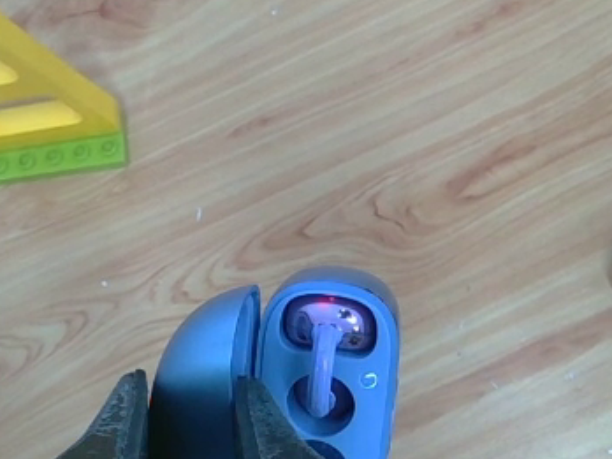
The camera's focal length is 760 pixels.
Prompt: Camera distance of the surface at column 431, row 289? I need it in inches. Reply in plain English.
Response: Roughly 15.9 in.

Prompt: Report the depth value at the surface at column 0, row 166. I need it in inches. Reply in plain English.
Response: 16.4 in, roughly.

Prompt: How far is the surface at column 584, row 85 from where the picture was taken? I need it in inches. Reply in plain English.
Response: 17.1 in, roughly.

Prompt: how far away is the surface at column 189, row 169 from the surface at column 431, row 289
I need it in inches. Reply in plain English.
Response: About 5.7 in apart.

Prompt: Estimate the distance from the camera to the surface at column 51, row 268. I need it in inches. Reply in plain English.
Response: About 16.1 in from the camera.

